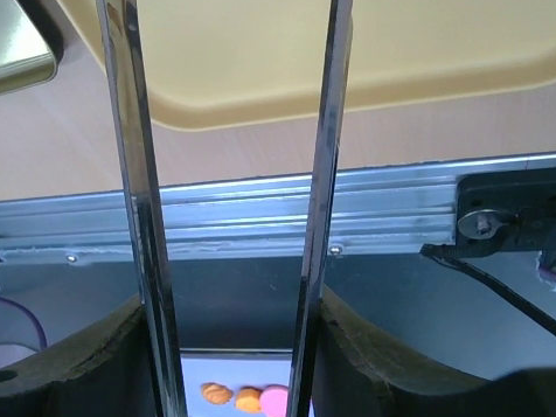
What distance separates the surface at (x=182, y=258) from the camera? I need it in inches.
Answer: Estimated at 15.3 in.
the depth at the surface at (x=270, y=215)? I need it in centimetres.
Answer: About 32.5 cm from the camera.
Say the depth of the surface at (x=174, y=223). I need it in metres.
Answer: Somewhere near 0.349 m.
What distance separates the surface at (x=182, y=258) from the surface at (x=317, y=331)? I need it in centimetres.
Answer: 29.3 cm
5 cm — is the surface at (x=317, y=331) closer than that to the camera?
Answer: No.
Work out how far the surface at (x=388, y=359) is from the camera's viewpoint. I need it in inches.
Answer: 3.2 in.
